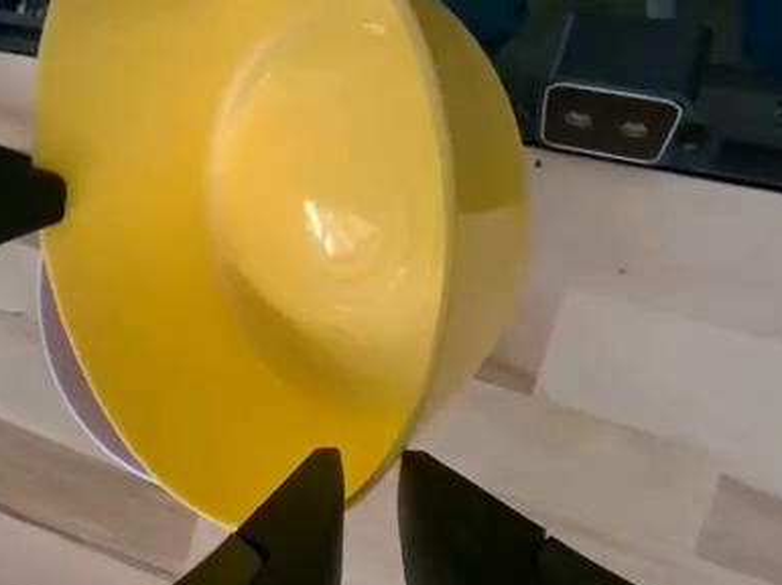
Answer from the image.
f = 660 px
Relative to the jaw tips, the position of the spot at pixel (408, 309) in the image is higher.
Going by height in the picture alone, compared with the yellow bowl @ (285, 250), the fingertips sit lower.
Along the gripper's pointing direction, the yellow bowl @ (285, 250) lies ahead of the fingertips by 6.4 cm.
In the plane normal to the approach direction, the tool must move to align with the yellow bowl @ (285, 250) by 2.0 cm to the left and 2.9 cm up.
